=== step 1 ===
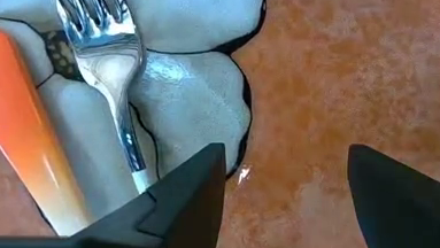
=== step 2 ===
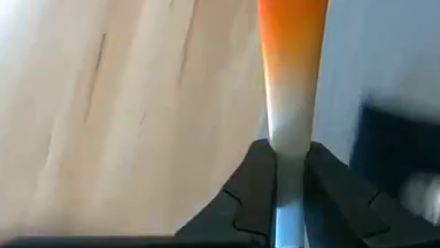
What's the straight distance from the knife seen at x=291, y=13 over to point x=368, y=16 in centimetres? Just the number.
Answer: 21.0
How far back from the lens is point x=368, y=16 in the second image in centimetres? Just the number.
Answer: 24.9
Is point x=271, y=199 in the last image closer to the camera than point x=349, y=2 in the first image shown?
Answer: Yes.
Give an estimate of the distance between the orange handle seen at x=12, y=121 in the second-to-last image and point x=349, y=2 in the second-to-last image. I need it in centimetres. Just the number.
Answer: 11.4
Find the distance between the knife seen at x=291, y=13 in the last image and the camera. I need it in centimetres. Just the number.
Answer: 6.8
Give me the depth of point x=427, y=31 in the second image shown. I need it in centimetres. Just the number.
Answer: 23.8
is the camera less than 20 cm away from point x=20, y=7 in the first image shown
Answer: Yes.
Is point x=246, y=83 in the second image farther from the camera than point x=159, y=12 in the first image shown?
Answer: Yes.
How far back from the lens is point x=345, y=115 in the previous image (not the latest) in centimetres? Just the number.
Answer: 11.7
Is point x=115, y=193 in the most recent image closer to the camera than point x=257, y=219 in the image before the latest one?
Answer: No.
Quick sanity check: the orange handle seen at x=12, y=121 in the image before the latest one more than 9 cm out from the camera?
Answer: Yes.
